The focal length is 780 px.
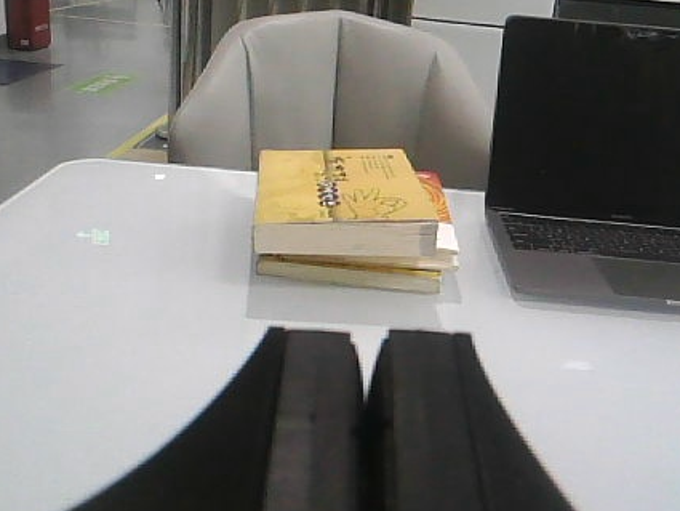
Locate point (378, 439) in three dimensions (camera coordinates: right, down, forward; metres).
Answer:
(0.005, 0.021, 0.093)

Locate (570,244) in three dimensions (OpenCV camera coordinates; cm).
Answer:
(22.3, -1.1, 75.2)

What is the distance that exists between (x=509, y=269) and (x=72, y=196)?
44.3cm

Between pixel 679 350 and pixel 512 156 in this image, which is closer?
pixel 679 350

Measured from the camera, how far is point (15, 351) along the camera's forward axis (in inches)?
20.68

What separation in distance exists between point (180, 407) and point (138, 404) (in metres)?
0.025

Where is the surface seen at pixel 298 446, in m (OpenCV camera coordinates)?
(-0.005, 0.021, 0.089)

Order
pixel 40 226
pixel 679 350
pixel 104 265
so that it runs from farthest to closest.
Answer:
pixel 40 226, pixel 104 265, pixel 679 350

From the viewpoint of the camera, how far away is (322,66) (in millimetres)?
1185

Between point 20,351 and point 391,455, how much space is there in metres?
0.489

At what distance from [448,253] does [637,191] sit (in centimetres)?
29.7

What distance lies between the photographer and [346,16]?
1.209 metres

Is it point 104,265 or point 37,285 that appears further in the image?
point 104,265

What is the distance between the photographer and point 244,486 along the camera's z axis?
81mm

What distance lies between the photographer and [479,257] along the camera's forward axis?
72.6 cm

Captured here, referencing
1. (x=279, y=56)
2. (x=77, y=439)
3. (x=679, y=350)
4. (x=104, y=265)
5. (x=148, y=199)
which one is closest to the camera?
(x=77, y=439)

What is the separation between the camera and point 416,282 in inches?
25.34

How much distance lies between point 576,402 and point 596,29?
1.442ft

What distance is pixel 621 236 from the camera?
2.567 feet

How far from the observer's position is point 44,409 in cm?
46.9

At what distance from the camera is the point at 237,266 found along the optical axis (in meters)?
0.672

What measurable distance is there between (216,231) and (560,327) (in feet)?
1.078

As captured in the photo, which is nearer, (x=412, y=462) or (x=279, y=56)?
(x=412, y=462)
